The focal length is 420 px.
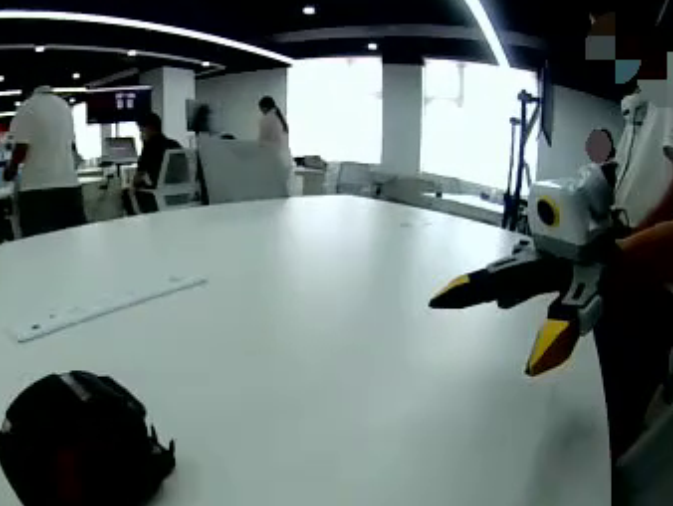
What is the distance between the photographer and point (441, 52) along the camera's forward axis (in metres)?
5.774

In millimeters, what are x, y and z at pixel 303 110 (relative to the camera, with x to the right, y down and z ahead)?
(-431, -2424, 6911)

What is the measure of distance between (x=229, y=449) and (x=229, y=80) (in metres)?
8.038

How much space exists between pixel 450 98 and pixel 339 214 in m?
5.246

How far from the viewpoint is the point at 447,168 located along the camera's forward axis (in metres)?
5.948

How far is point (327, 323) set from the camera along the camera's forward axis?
49.9 cm

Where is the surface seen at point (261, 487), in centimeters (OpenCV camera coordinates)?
(-4.1, 14.4, 23.0)

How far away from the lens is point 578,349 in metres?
0.550

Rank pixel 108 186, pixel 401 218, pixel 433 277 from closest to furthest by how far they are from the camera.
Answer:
1. pixel 433 277
2. pixel 401 218
3. pixel 108 186

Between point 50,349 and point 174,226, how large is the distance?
683 mm

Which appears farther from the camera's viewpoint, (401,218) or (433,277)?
(401,218)

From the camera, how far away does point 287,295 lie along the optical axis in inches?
22.78

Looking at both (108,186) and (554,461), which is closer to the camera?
(554,461)

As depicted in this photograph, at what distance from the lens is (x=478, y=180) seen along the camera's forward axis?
573.2 cm

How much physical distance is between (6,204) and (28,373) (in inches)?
142.97

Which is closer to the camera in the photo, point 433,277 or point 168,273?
point 168,273

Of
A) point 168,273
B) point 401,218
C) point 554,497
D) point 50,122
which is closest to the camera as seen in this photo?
point 554,497

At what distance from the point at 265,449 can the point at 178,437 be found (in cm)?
6.4

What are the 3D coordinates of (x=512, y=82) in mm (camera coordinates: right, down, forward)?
(2665, -2537, 5433)

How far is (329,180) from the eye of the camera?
6143 millimetres

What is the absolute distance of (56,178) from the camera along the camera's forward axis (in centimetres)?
245.5

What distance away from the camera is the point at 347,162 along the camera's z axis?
630.3 cm

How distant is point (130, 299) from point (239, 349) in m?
0.200
